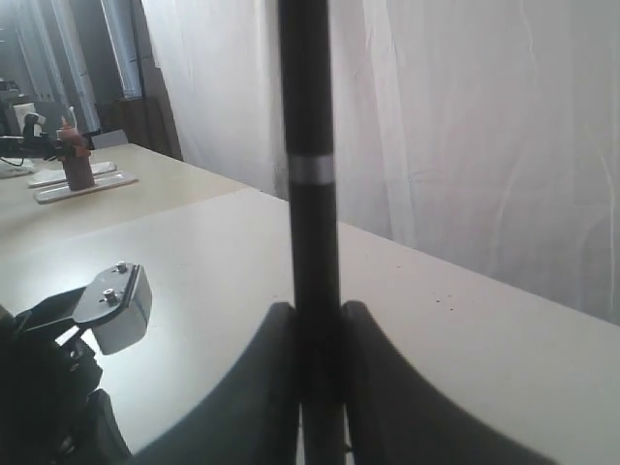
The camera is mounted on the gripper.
> the camera and the point at (454, 277) less than 1000 mm apart? (Y/N)
Y
> How far back from the lens is the point at (611, 50) in mm?
approximately 466 mm
> Would the point at (199, 161) be farther from the viewpoint than the point at (586, 404)? (Y/N)
Y
> How far back from the lens is the point at (131, 61) in mm?
approximately 2940 mm
> What's the depth of the point at (313, 428) in this frame in mm?
approximately 104 mm
> Tell me how far into the scene the point at (407, 162) sits, measured from the camera. (in mm)
approximately 776 mm
> how far between the point at (131, 61) and the point at (586, 404)
(in mm)
approximately 3081 mm
